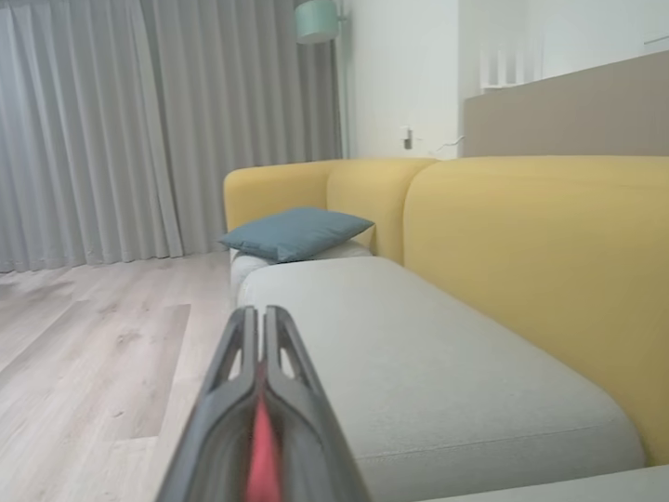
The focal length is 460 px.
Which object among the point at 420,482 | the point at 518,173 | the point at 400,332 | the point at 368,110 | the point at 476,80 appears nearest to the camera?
the point at 420,482

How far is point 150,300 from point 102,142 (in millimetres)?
1621

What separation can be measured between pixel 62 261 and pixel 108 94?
1.378m

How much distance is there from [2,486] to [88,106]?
10.027 feet

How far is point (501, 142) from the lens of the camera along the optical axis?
168.0 centimetres

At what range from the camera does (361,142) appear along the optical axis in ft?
10.474

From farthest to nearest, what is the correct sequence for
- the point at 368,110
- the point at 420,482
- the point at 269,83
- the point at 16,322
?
1. the point at 269,83
2. the point at 368,110
3. the point at 16,322
4. the point at 420,482

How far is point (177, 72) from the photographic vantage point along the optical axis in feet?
11.187

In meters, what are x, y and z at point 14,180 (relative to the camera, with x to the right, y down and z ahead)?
(-2.497, -0.568, 3.235)

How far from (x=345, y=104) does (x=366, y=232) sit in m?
1.778

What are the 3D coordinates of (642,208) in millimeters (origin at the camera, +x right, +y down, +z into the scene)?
(467, -63, 773)

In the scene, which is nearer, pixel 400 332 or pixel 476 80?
pixel 400 332

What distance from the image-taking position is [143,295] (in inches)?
99.84

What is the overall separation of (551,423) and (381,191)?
51.47 inches

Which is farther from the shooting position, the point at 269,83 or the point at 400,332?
the point at 269,83

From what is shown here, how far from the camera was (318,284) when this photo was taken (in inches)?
52.48

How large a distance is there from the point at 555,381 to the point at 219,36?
11.341ft

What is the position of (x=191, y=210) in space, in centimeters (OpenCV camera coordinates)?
(-115.7, -33.4, 360.8)

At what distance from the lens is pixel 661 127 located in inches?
42.87

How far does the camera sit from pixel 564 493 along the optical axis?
0.508 m

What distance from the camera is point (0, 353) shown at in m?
1.760

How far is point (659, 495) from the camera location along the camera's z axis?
19.44 inches

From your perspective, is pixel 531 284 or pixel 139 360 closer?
pixel 531 284
